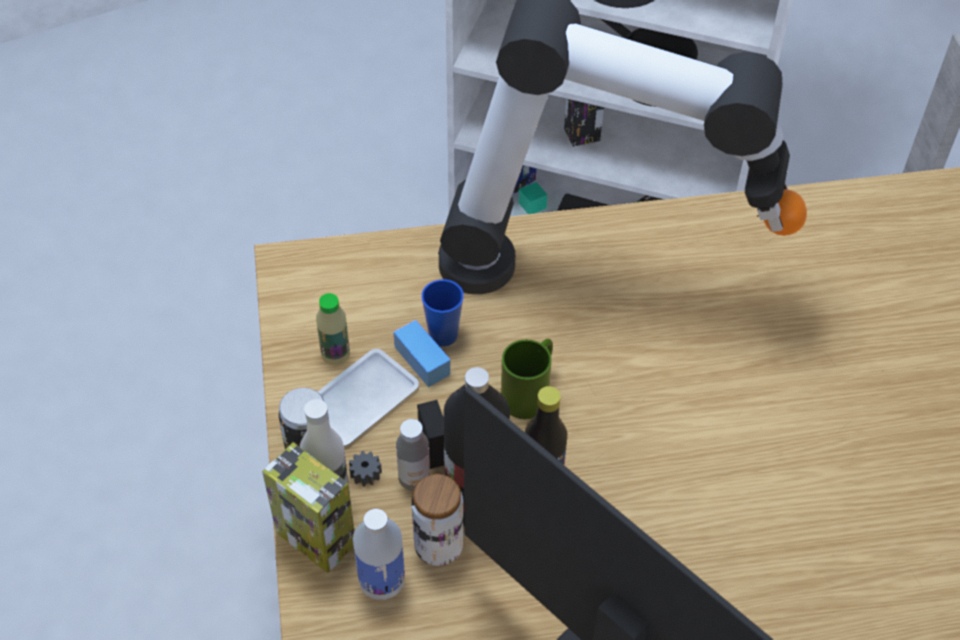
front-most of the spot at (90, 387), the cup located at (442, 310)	cup located at (442, 310)
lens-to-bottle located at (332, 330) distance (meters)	2.04
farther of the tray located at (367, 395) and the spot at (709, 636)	tray located at (367, 395)
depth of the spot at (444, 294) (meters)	2.11
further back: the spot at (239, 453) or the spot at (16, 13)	spot at (16, 13)
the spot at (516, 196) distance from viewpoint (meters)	3.54
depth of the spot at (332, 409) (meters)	2.06
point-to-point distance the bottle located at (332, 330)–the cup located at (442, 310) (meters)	0.19
